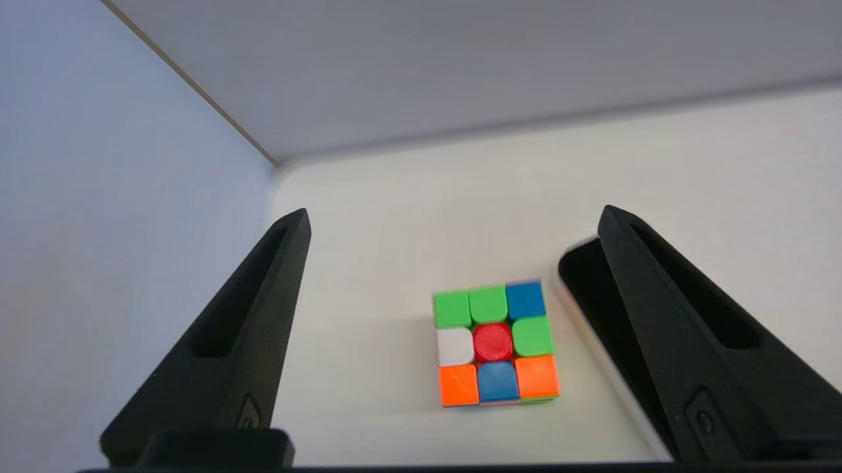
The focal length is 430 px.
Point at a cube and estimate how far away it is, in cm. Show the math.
Pixel: (495, 343)
Endpoints: (489, 286), (501, 403)
Size in pixels = sqrt((501 - 489)^2 + (403 - 286)^2) = 118 px
Physical size ≈ 5.7 cm
Distance = focal length * physical size / size in pixels = 430 * 5.7 / 118 = 20.8 cm
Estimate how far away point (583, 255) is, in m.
0.243
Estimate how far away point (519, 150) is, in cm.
31.5
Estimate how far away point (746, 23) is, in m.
0.241
